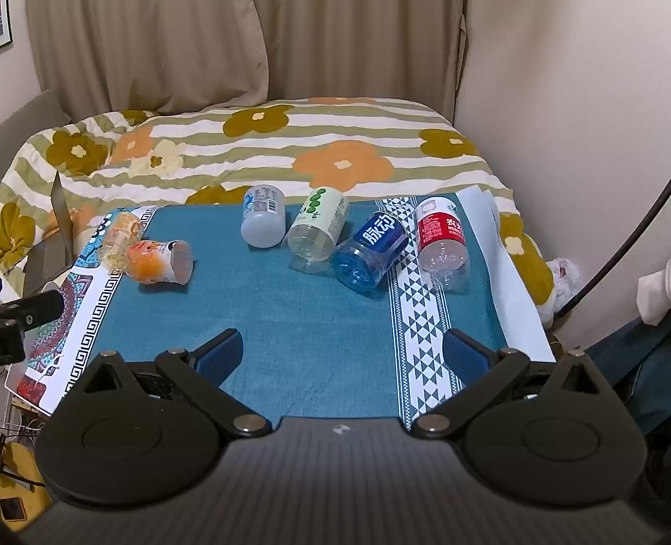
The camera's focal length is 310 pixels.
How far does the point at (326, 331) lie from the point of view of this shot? 34.5 cm
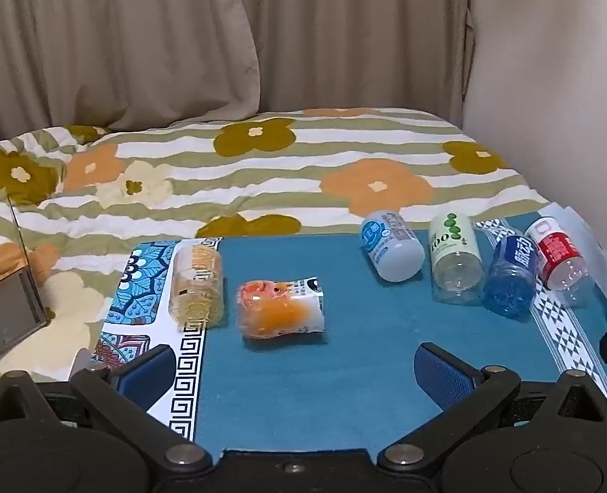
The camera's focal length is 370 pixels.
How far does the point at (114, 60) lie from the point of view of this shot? 122.7 cm
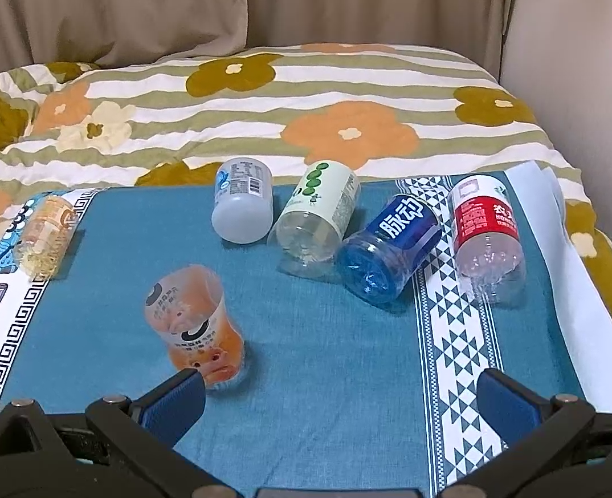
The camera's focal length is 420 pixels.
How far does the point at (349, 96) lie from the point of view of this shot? 101.0 cm
